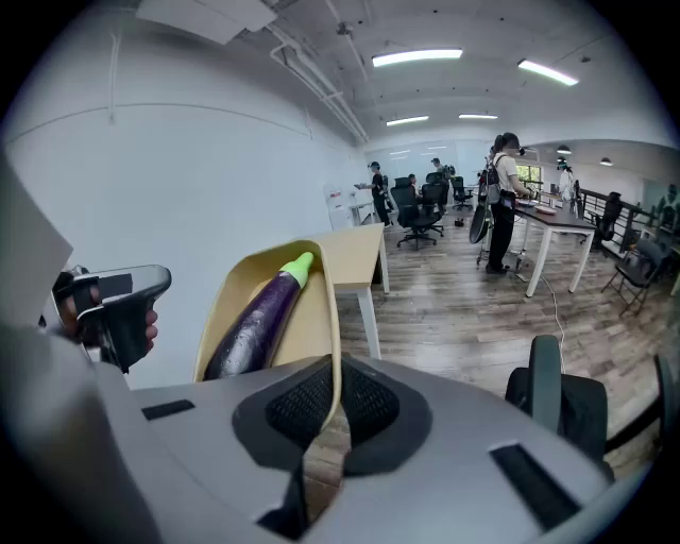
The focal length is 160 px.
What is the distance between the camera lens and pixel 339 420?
28.22 inches

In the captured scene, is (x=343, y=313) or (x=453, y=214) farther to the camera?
(x=453, y=214)

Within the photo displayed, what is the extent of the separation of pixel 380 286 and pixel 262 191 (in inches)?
60.23

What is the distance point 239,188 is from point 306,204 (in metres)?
0.981

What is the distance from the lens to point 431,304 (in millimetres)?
1306

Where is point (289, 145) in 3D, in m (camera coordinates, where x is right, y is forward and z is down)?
(-0.615, 1.580, -1.547)

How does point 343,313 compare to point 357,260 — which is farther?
point 343,313

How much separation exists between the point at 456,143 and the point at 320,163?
4.392 meters

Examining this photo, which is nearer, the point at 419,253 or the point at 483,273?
the point at 483,273

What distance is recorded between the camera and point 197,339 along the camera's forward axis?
0.748 metres

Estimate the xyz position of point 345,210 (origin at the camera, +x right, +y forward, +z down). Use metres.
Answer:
(0.086, 2.528, -1.024)

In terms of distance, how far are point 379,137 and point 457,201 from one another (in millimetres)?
3077

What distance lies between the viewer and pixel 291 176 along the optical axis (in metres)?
1.652

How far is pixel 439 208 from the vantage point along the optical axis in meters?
2.376

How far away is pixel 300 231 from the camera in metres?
1.808

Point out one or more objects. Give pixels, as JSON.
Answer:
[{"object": "eggplant", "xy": [256, 320]}]

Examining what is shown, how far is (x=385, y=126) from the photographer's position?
369.6cm

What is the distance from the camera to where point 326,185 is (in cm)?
234.8
